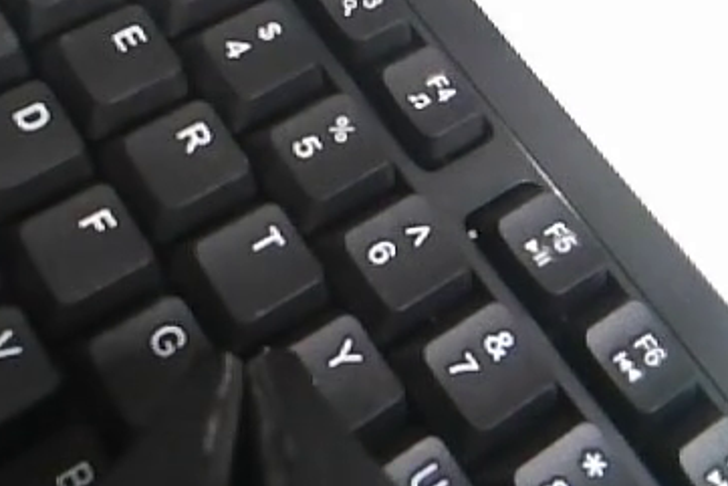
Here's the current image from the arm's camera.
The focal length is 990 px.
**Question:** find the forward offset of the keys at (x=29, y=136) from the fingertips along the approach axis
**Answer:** 0.033 m ahead.

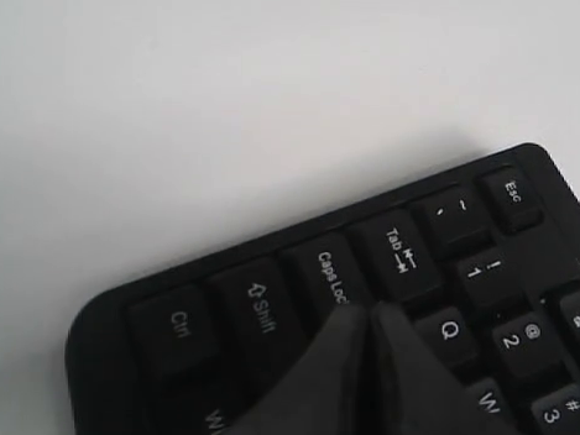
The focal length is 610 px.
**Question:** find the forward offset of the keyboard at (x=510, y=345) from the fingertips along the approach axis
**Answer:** 0.029 m ahead.

